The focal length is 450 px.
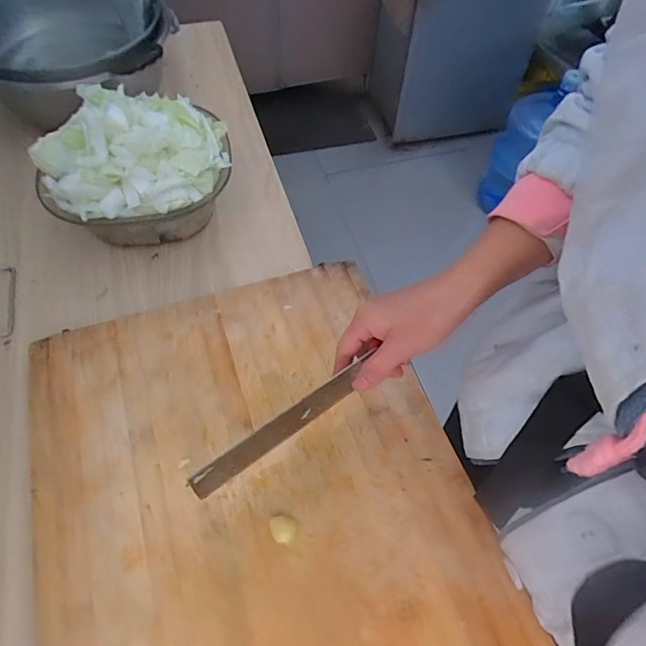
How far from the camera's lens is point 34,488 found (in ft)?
1.288

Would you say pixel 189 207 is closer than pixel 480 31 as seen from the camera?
Yes

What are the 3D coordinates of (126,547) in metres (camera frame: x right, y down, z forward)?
(-0.161, 0.183, 0.369)

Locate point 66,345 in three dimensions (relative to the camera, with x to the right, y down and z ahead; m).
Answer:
(-0.264, 0.023, 0.465)

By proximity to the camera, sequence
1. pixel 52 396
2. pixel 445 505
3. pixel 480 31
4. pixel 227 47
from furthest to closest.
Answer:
pixel 480 31, pixel 227 47, pixel 52 396, pixel 445 505

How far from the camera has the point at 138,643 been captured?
0.337 m

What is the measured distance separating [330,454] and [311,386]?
0.068 meters

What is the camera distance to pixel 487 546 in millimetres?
377

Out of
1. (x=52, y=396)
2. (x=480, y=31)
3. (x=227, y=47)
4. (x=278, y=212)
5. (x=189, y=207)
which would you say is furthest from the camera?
(x=480, y=31)

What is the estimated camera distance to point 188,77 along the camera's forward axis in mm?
740

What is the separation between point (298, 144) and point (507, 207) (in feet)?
5.632

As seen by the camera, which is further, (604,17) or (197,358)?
(604,17)

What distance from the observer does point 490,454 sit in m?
0.366

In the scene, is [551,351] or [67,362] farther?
[67,362]

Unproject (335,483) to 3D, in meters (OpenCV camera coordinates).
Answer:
(0.011, 0.142, 0.401)

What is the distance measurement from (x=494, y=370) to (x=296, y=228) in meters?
0.334

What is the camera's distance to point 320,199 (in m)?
1.715

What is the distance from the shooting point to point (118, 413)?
42.9cm

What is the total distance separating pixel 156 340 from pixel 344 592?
29.4cm

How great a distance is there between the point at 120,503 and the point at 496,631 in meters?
0.319

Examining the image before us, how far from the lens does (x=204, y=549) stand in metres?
0.368

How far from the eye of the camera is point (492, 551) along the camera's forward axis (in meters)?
0.375

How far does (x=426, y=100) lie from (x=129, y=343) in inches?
59.75
